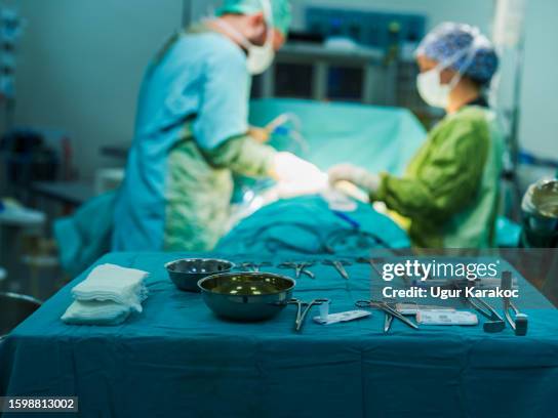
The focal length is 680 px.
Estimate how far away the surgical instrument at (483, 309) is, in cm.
142.6
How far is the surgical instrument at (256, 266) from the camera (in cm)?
176.5
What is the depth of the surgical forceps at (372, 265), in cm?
181.7
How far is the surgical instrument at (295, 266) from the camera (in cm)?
177.1
